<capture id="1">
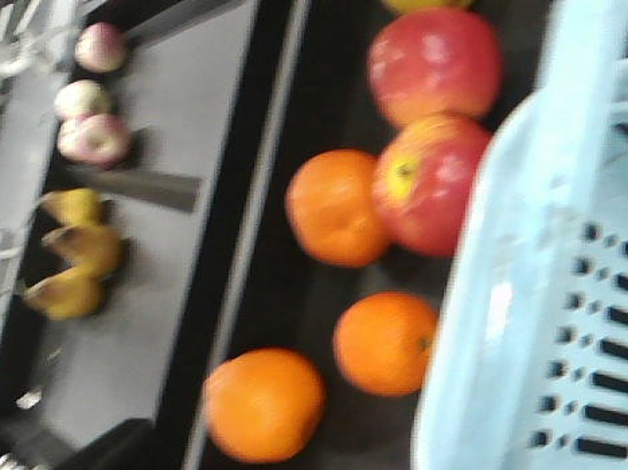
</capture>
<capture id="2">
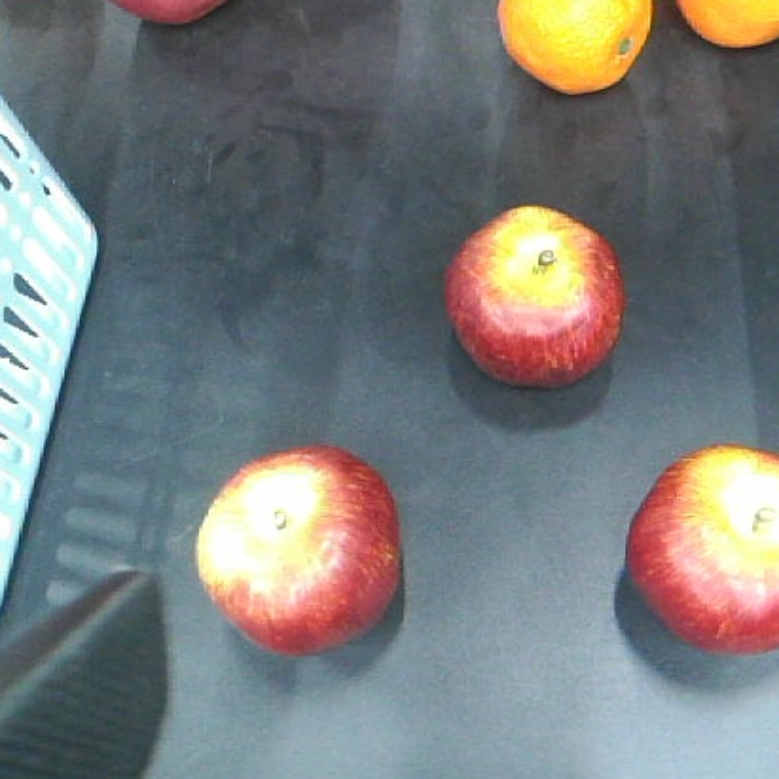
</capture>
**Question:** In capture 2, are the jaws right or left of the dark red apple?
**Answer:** left

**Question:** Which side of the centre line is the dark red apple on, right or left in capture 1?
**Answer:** right

